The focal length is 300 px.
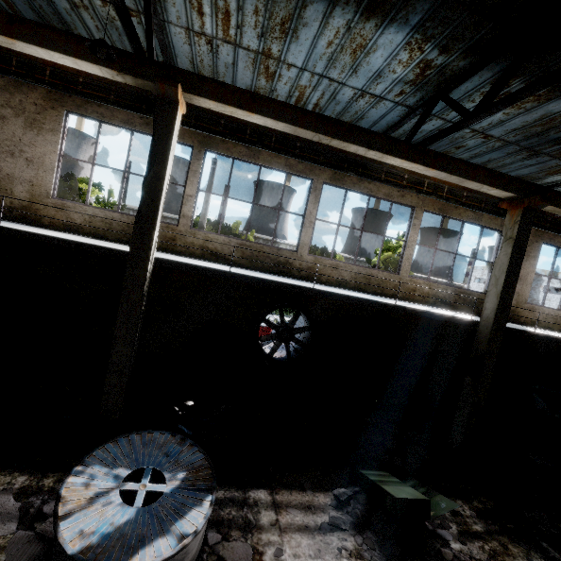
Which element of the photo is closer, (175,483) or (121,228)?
(175,483)

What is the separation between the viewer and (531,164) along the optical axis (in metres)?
10.2

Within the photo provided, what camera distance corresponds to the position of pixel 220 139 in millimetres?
9745

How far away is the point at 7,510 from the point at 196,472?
9.59ft

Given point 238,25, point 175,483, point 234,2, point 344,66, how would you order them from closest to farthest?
point 175,483
point 234,2
point 238,25
point 344,66

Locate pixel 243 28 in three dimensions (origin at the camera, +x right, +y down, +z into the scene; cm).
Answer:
(-86, -574, 678)

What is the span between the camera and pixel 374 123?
9.64 metres

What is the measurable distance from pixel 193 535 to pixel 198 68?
1060cm

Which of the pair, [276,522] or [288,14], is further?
[288,14]

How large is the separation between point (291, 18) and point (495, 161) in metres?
8.57

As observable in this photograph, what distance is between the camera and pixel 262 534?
5219 mm

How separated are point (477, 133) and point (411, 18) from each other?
4841mm

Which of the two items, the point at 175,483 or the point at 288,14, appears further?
the point at 288,14

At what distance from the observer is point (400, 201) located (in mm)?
11179

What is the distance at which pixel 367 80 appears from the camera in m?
7.68

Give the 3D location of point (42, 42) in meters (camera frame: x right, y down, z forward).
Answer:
(-4.83, -4.83, 6.02)

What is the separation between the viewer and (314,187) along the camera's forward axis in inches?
414

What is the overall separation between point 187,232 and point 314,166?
16.1 ft

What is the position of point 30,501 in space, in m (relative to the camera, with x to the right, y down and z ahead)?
(-4.01, 3.54, 4.88)

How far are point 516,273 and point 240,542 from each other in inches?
376

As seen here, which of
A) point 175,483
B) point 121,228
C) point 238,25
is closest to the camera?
point 175,483

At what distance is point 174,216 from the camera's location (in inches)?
2028

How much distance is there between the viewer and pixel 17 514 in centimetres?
465
